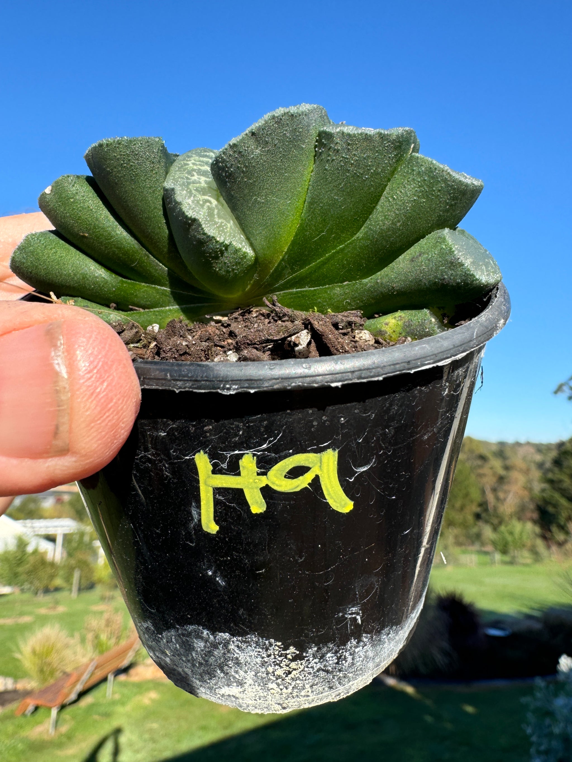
Operator: So how far away from us is the black plastic pot at pixel (309, 531) in this picture in mm?
Robot: 96
Operator: From the camera, how far is the thick green succulent leaf at pixel (410, 279) in mm?
Robot: 103
Operator: Give me the direct distance from the pot rim at pixel (332, 365) to the surface at (161, 511). (Unit: mm)
Robot: 32
Operator: How far is the pot rim at pixel (332, 365) from where the picture was taken in mm?
Robot: 88
Operator: How far does the camera sit from the surface at (283, 175) in mm?
Robot: 98
Operator: Determine the distance from the thick green succulent leaf at pixel (410, 279) to the black plastic pot at pixel (309, 531). (Unit: mm)
Robot: 39
Operator: Work out how far the surface at (57, 392) is from the surface at (283, 175). (Unit: mm)
Robot: 43
